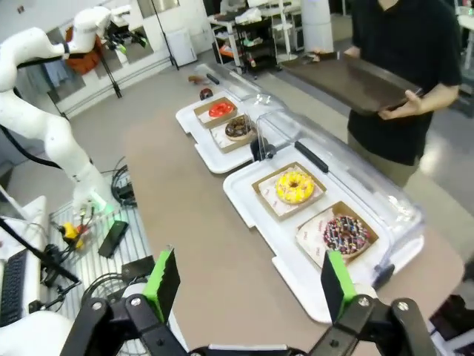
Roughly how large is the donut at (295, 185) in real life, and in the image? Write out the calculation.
True size ≈ 9.5 cm
Edges: (275, 187), (314, 187)
Apparent size = 314 − 275 = 39 px
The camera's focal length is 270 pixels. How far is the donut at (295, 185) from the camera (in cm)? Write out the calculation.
Distance from the camera = focal length × true size ÷ apparent size = 270 × 9.5 ÷ 39 = 65.8 cm
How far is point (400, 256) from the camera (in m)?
0.479
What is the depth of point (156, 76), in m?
3.820
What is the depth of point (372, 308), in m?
0.086
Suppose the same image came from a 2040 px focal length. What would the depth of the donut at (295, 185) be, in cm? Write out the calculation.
Distance from the camera = focal length × true size ÷ apparent size = 2040 × 9.5 ÷ 39 = 496.9 cm
